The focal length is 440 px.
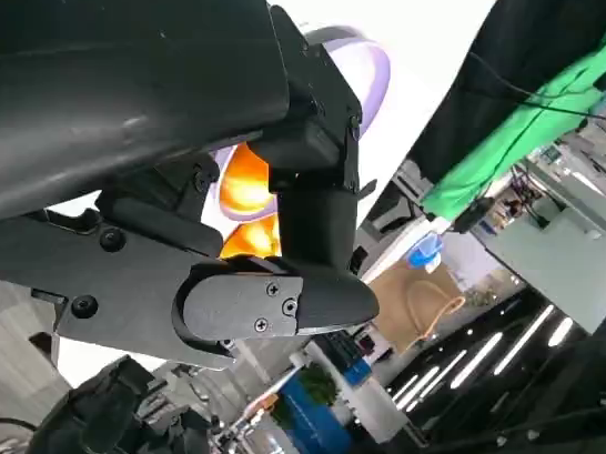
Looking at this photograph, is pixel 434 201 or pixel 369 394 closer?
pixel 434 201

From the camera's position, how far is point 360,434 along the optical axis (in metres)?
5.40

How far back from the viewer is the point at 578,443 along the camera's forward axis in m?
3.13

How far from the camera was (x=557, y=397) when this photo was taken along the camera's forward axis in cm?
372.7

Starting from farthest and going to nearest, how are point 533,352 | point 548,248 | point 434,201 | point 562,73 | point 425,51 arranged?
point 533,352 > point 548,248 > point 434,201 > point 562,73 > point 425,51

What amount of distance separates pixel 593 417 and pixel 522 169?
2.83m

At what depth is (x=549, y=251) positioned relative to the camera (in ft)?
4.14

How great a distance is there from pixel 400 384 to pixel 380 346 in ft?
1.92

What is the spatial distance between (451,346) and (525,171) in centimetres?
489.4

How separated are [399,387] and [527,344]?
1.69m

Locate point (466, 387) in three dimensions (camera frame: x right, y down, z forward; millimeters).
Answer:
(1891, 1869, 5019)

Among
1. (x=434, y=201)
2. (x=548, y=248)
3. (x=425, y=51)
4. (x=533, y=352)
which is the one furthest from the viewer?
(x=533, y=352)

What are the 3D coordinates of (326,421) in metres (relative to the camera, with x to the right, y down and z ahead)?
(0.300, 2.459, 5.453)

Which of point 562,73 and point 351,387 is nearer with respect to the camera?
point 562,73

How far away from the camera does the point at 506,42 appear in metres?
0.72

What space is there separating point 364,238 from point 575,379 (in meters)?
3.48

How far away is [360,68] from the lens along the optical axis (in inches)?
14.86

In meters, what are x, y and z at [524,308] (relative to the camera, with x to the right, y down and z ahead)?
(2.771, 1.020, 5.464)

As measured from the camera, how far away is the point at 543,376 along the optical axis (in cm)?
406.3

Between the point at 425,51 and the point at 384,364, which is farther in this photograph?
the point at 384,364

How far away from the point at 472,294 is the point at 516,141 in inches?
216.09

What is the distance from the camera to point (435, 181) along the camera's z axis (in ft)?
3.11

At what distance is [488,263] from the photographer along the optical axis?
18.162ft
